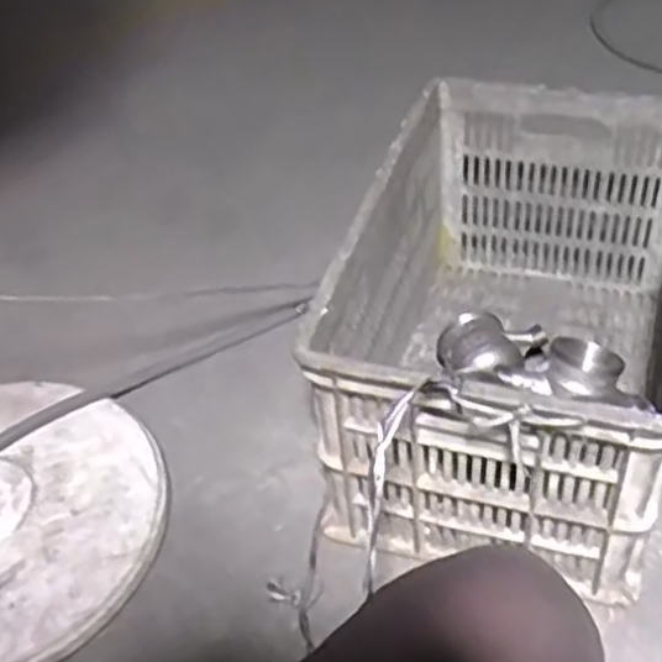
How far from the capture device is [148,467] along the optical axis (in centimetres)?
97.1

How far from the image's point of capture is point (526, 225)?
1.095 m

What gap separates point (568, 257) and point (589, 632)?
0.767 meters

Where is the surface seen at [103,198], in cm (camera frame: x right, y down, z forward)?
(-33.4, -19.5, 136.6)

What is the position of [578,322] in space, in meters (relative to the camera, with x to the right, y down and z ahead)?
(0.292, -0.009, 1.079)

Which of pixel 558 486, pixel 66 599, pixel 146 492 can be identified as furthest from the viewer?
pixel 146 492

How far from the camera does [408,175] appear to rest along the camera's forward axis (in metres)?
0.952

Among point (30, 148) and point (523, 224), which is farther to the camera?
point (30, 148)

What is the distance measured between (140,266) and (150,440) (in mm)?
447

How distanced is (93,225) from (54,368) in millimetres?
320

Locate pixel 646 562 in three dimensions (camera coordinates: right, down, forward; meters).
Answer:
(0.298, 0.219, 0.855)

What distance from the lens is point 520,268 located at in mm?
1127

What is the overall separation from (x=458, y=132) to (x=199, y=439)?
0.446 m

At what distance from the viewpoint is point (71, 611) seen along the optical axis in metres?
0.848

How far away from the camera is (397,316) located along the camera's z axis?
1021 mm

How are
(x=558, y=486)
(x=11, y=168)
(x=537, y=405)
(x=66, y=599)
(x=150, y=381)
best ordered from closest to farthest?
(x=537, y=405) → (x=558, y=486) → (x=66, y=599) → (x=150, y=381) → (x=11, y=168)

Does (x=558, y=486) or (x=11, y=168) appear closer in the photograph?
(x=558, y=486)

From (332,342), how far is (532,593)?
0.426 metres

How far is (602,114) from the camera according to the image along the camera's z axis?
0.974m

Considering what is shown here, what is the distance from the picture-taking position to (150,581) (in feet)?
2.897

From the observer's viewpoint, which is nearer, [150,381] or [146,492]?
[146,492]

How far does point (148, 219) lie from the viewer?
1393 millimetres

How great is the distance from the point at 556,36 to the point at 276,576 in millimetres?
1209
